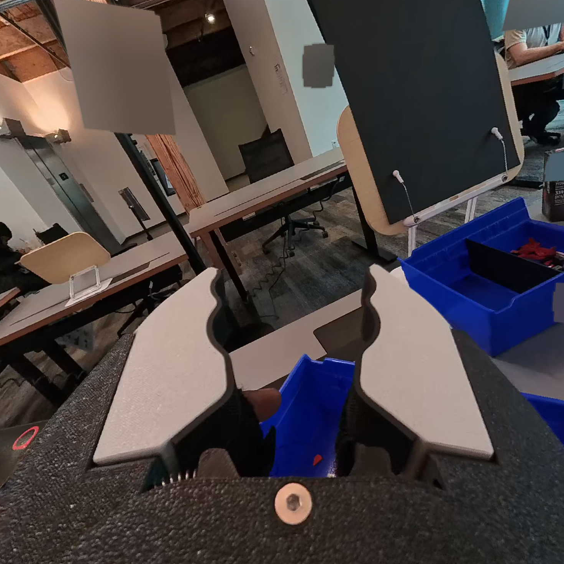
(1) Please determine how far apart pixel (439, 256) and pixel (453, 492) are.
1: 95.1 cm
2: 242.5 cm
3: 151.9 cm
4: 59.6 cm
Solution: 4
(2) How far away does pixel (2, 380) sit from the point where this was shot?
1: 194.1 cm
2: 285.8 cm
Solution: 2
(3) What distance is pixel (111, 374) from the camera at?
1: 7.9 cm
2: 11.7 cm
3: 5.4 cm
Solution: 1
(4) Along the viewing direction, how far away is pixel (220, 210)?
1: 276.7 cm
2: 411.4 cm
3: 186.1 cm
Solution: 3
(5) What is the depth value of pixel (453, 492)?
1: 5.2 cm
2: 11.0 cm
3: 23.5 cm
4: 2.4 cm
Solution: 1
